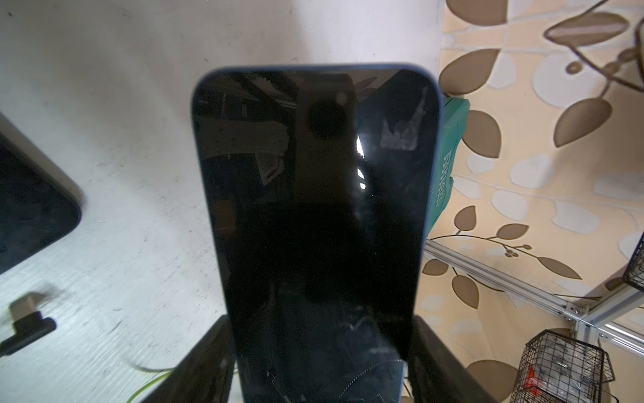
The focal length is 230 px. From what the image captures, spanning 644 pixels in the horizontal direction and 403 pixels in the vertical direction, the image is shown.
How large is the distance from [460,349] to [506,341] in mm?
120

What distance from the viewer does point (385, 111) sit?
0.216 feet

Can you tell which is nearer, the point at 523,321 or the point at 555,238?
the point at 555,238

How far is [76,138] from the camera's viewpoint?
10.8 cm

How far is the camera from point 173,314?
171mm

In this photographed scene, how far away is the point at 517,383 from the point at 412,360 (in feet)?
2.171

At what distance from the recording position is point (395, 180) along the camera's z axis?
72 mm

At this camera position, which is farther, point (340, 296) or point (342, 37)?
point (342, 37)

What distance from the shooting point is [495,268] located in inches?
26.85

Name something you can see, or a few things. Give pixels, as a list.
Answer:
- loose plug [29,322]
- glossy black phone [314,209]

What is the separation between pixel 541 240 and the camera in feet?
1.737

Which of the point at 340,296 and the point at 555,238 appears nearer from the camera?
the point at 340,296

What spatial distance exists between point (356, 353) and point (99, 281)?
15.0cm

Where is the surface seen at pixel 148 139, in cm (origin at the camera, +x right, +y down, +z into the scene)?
(-9.9, -3.3, 12.8)

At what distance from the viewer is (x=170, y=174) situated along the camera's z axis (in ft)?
0.464

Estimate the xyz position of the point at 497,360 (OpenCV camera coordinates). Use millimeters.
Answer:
(455, 386, 577)

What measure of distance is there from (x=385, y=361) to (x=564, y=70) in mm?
477

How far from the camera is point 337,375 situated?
3.82 inches
